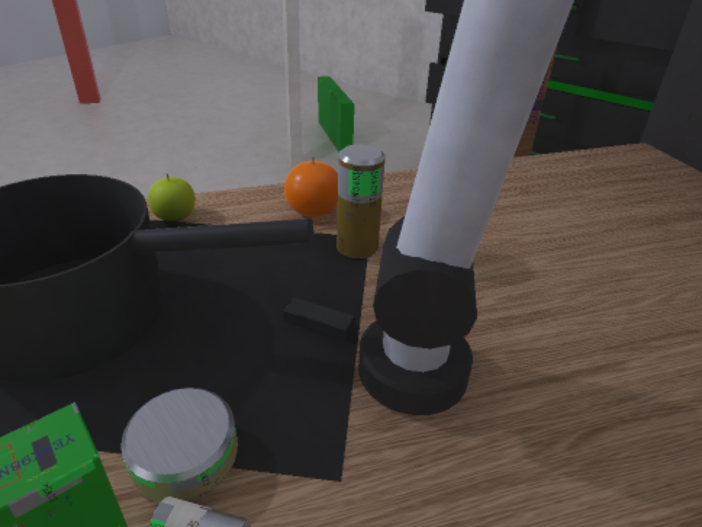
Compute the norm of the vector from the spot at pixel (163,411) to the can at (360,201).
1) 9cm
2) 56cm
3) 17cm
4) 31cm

4) 31cm

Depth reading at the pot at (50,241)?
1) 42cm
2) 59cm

2) 59cm

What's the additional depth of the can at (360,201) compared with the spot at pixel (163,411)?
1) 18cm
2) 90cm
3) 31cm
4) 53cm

1) 18cm

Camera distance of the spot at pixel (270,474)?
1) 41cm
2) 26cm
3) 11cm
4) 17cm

1) 41cm

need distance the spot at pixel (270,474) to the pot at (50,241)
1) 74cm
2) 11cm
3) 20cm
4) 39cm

4) 39cm

